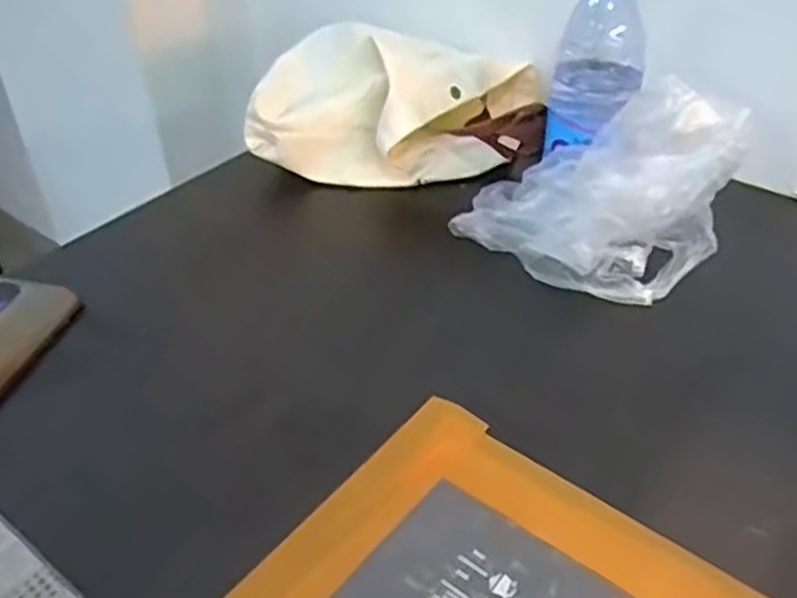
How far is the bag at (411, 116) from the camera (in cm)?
71.3
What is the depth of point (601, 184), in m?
0.507
